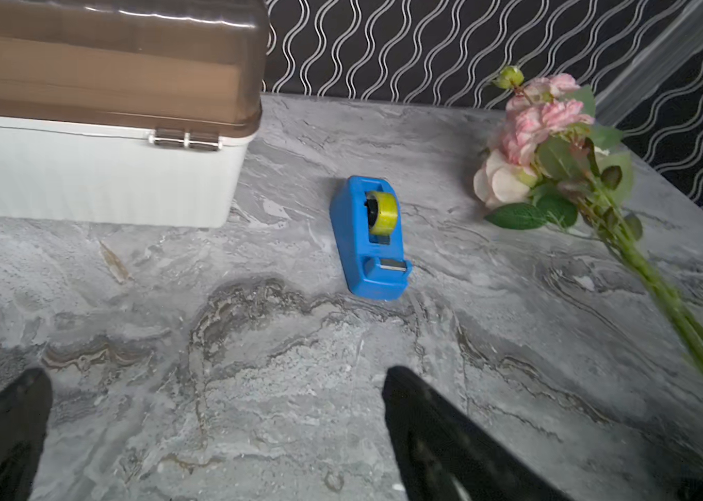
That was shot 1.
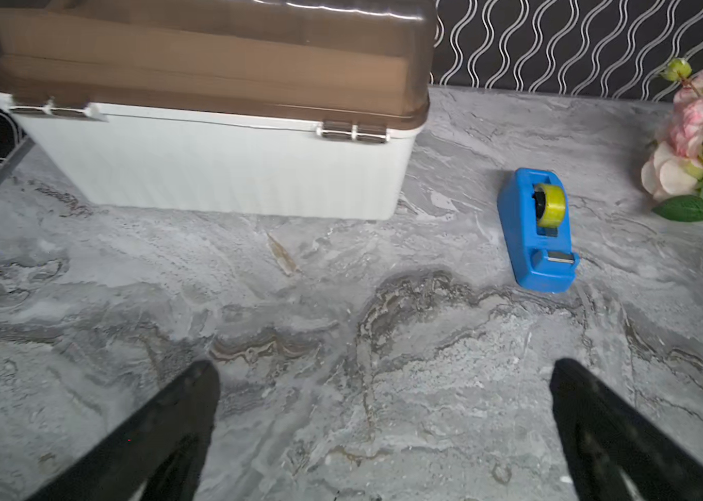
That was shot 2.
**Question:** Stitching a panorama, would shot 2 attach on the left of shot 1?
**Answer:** yes

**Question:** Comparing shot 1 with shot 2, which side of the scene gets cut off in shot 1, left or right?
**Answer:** left

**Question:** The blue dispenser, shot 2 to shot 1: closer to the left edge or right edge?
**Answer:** left edge

